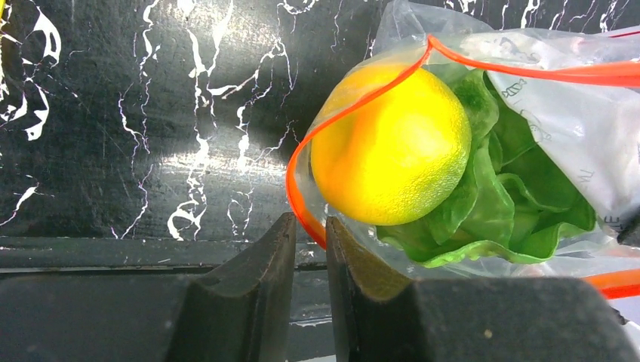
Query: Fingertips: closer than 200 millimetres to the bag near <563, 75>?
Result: Yep.
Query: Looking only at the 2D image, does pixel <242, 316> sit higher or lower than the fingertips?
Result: Lower.
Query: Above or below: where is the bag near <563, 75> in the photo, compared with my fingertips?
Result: Above.
